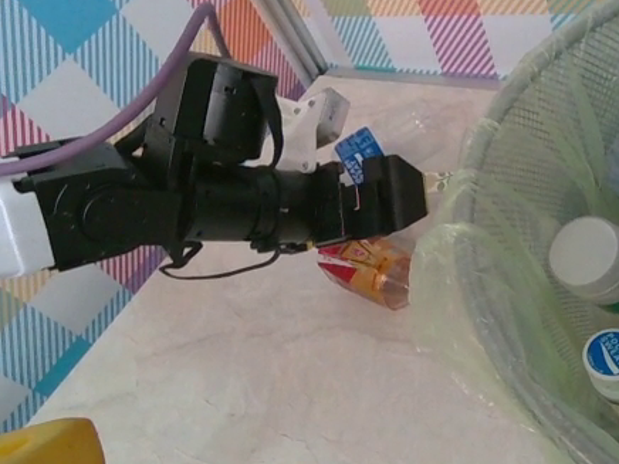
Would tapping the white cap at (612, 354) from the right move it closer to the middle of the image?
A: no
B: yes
B
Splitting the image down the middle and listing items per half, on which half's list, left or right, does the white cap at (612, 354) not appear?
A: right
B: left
B
